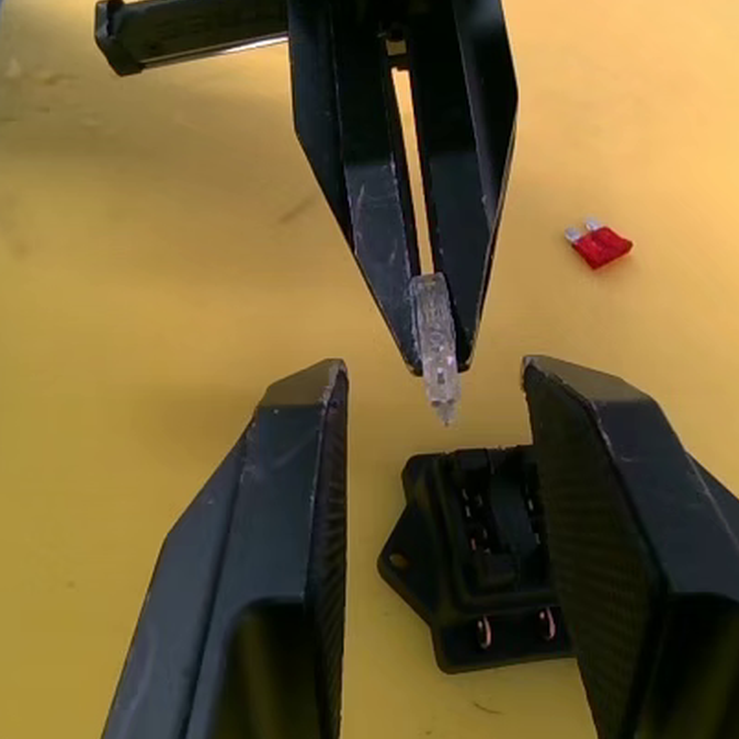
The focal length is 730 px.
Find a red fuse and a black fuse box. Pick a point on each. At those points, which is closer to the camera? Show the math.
Red fuse: pixel (598, 245), depth ≈ 24.7 cm
Black fuse box: pixel (484, 570), depth ≈ 15.4 cm
Comparison: 15.4 < 24.7
Closer to the camera: black fuse box
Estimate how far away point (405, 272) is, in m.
0.111
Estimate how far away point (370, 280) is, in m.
0.112
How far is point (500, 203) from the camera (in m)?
0.118
